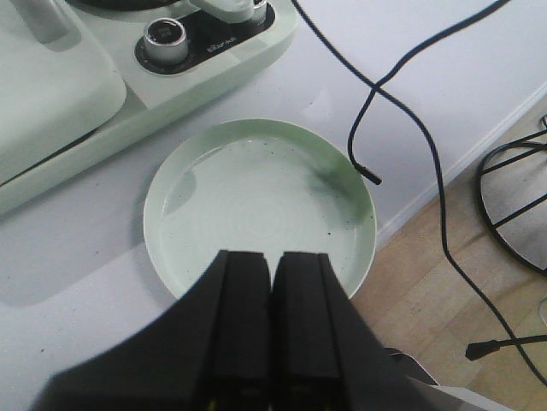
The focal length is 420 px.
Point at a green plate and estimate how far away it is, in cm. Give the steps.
Position in the image: (262, 186)
Endpoints: (144, 209), (372, 206)
Size in the image = sqrt((372 - 144)^2 + (209 - 206)^2) = 228 px
Physical size: about 18.5 cm
Depth = focal length * physical size / size in the image = 420 * 18.5 / 228 = 34.1 cm
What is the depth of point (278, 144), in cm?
38.8
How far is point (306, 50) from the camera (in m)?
0.455
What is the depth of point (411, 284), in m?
1.199
